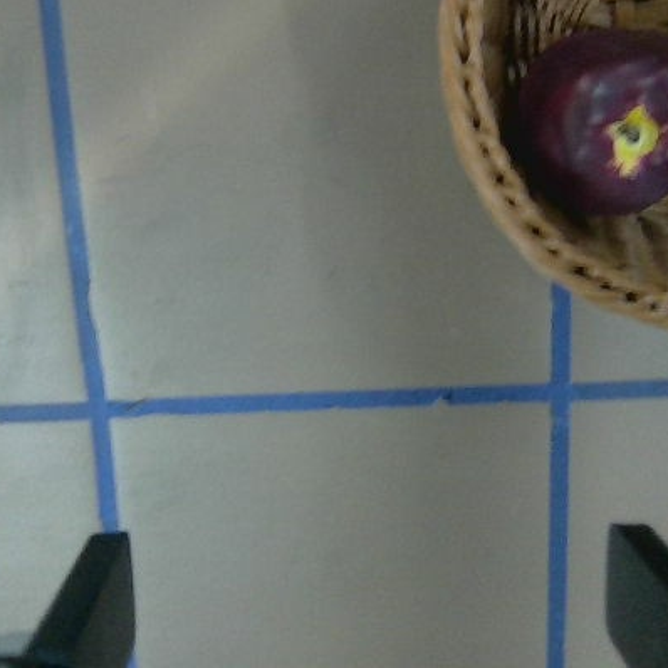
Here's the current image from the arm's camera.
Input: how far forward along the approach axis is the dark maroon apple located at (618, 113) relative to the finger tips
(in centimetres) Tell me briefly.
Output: Close to 13.9 cm.
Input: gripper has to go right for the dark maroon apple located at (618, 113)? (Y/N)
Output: Y.
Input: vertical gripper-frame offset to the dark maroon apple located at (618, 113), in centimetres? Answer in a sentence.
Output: I'd say 10.3 cm up.
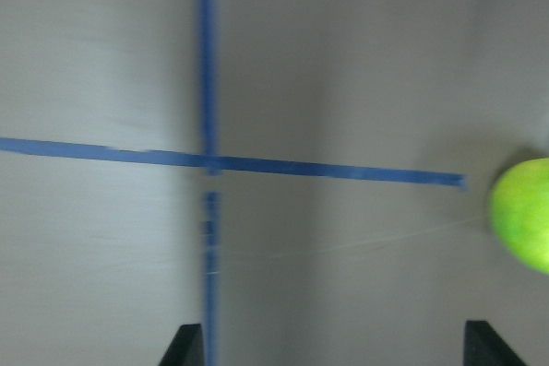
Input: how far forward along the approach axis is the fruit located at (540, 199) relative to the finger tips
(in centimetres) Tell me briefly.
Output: Close to 13.9 cm.
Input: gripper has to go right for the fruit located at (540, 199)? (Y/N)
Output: Y.
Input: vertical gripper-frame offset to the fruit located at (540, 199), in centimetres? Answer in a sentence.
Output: I'd say 2.8 cm up.
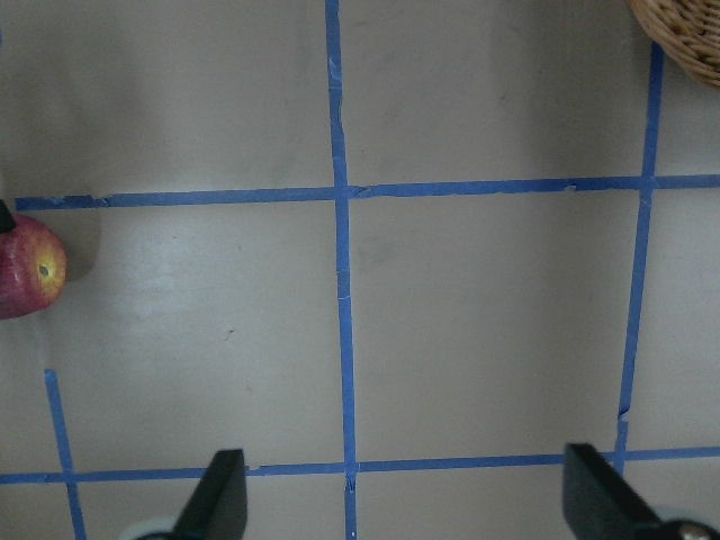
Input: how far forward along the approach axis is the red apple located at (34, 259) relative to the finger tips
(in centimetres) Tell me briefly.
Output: Close to 20.4 cm.
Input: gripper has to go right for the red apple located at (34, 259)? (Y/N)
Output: N.
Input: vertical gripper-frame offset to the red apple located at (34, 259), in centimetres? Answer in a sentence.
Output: I'd say 4.7 cm up.
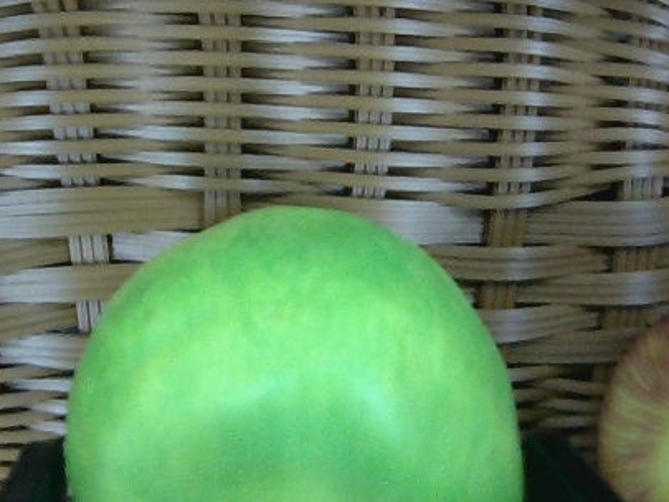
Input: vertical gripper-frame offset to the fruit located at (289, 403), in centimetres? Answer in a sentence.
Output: I'd say 2.8 cm up.
